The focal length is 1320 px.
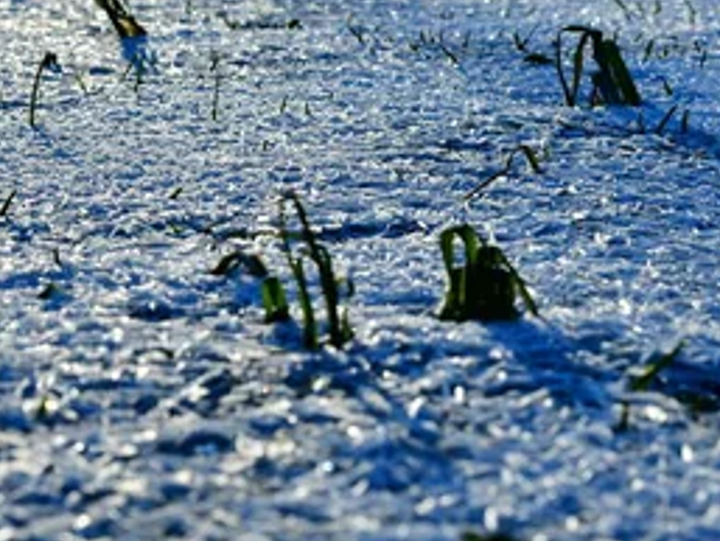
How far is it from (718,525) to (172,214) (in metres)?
1.53

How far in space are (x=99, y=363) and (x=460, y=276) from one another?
0.58 m

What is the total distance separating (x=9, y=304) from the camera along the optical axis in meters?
2.17

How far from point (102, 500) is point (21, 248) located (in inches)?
40.9

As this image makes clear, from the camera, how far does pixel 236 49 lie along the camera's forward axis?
4728 mm

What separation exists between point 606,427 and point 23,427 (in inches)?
30.0

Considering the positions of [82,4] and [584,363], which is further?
[82,4]

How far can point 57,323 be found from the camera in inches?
82.0

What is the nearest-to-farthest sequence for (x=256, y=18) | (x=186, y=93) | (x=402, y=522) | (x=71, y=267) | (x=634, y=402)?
(x=402, y=522) → (x=634, y=402) → (x=71, y=267) → (x=186, y=93) → (x=256, y=18)

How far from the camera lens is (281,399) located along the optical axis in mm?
1823

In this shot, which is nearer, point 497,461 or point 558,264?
point 497,461

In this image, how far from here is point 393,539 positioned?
144cm

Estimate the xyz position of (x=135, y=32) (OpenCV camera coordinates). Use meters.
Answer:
(-0.81, -0.86, 4.86)

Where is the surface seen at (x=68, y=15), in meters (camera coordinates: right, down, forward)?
(-1.17, -1.03, 5.41)

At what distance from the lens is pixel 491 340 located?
2019 millimetres

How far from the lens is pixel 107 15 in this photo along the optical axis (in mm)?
5245

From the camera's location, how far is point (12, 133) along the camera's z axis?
3404mm

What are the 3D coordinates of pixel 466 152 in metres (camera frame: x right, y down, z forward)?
(0.26, -0.29, 3.27)

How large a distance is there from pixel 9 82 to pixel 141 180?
126 centimetres

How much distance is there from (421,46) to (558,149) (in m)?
1.60

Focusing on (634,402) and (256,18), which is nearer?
(634,402)

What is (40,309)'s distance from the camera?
215 centimetres

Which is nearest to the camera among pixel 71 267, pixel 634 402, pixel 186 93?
pixel 634 402
